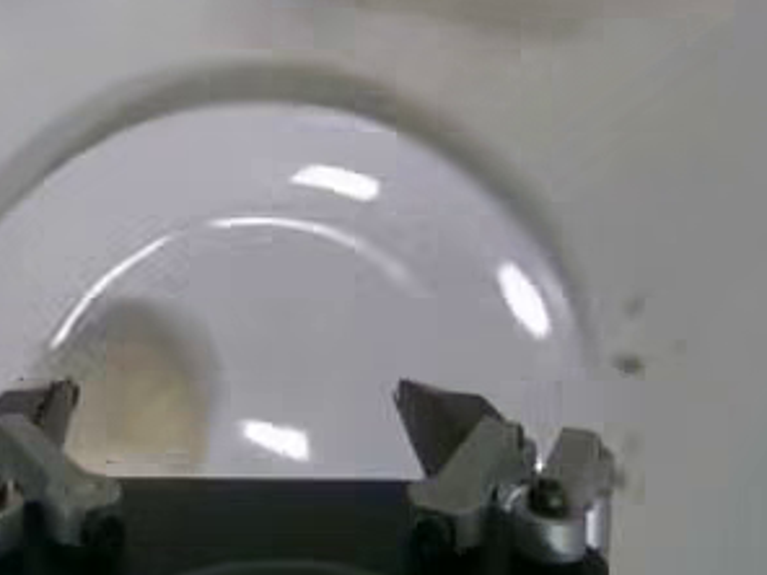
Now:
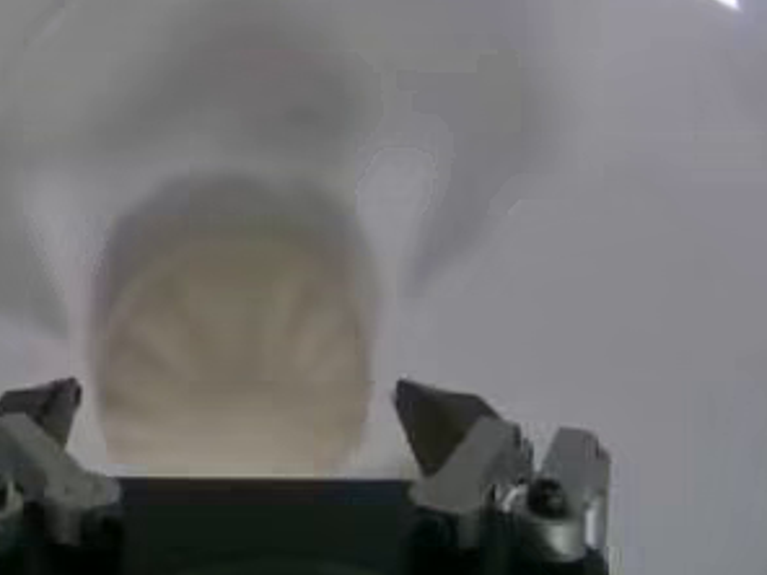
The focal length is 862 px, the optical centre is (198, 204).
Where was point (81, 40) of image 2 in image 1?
[34, 211]
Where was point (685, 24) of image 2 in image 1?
[432, 230]
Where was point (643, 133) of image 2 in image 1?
[404, 298]
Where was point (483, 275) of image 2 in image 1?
[288, 383]
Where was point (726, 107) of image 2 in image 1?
[459, 286]
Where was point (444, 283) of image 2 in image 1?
[261, 386]
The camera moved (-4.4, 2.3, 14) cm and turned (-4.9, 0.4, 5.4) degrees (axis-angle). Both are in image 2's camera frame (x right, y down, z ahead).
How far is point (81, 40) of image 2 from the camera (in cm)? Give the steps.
In image 1: (34, 211)
Lens distortion: small
With the camera's turn undone = (34, 211) rotated by (4.9, -0.4, -5.4) degrees = (25, 153)
Shift in y = 153 - 40 = 113 px
Pixels from centre = 153 - 204 = -51 px
Depth = (focal length * move down - pixels from centre * move ahead) / shift = (862 * 2.3 - (-51) * 14) / 113 = (1982.6 - (-714)) / 113 = 2696.6 / 113 = 23.9 cm
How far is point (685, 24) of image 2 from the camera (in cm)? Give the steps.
In image 1: (432, 230)
Lens distortion: small
With the camera's turn undone = (432, 230) rotated by (4.9, -0.4, -5.4) degrees = (424, 134)
Shift in x = 424 - 685 = -261 px
Pixels from centre = 424 - 198 = 226 px
Depth = (focal length * move right - pixels from centre * move ahead) / shift = (862 * (-4.4) - 226 * 14) / (-261) = (-3792.8 - 3164) / (-261) = -6956.8 / (-261) = 26.7 cm
